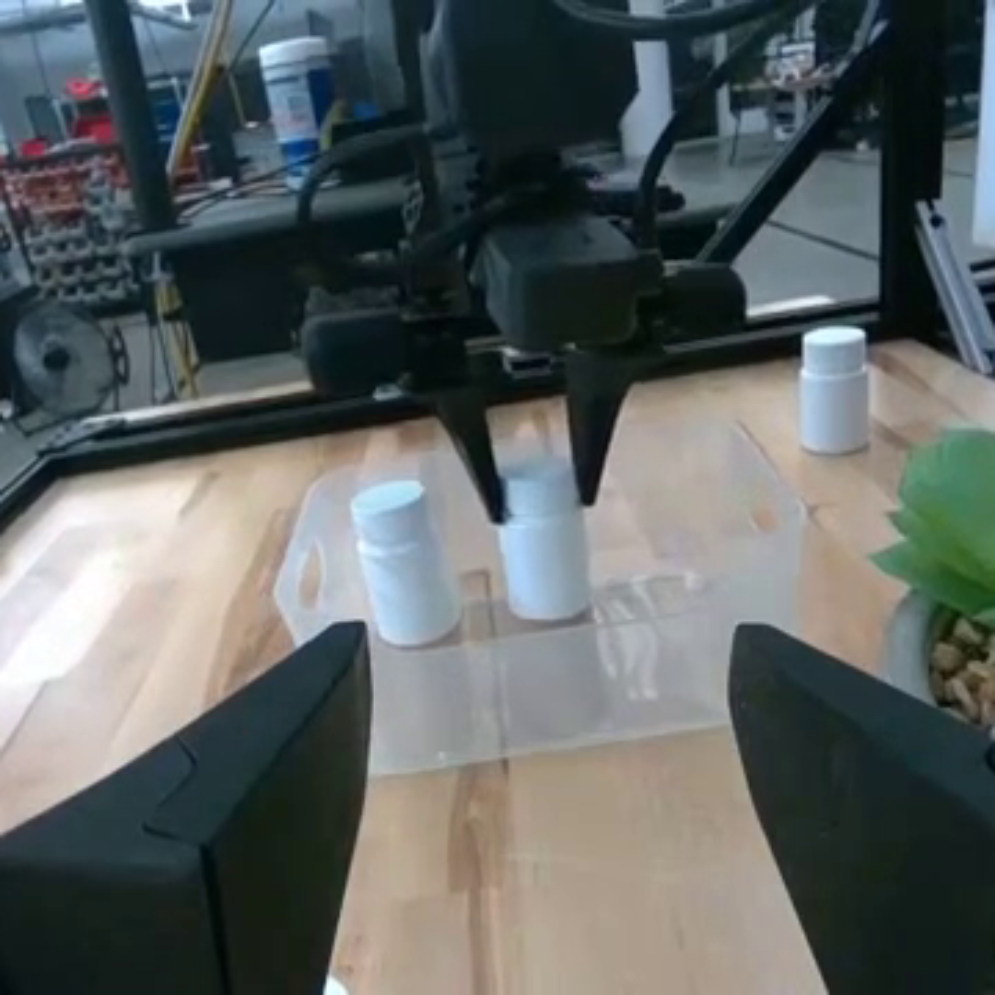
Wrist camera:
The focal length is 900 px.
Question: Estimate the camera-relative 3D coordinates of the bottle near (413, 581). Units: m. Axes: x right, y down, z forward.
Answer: (-0.028, 0.036, 0.426)

